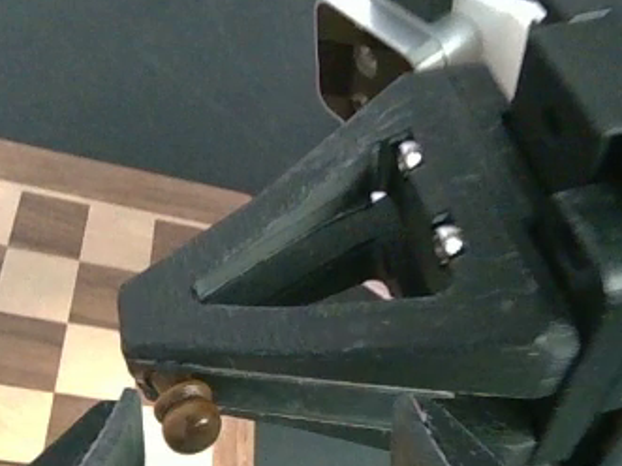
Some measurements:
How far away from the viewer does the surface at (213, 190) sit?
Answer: 14.3 inches
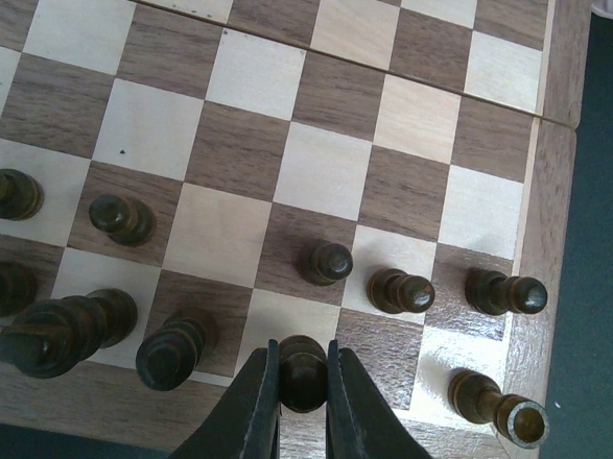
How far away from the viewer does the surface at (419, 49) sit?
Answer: 6.1 inches
